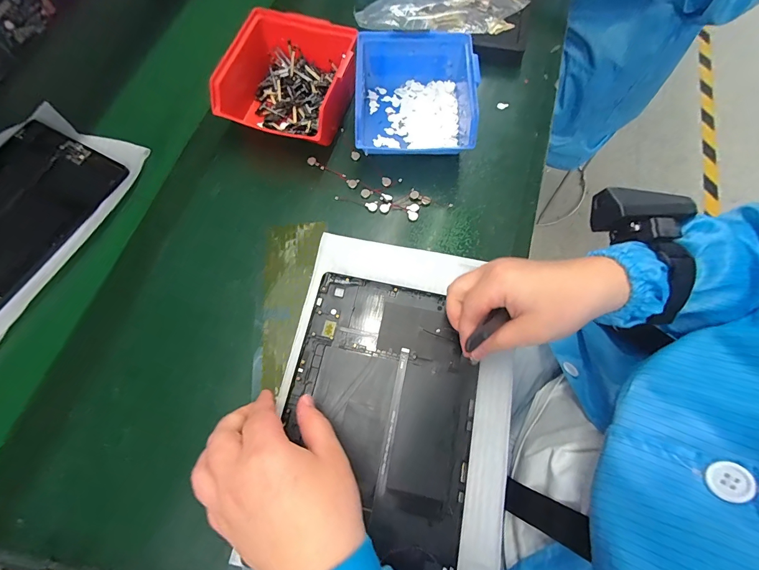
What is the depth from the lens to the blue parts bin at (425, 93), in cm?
38.9
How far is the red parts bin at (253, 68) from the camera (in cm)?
39.6
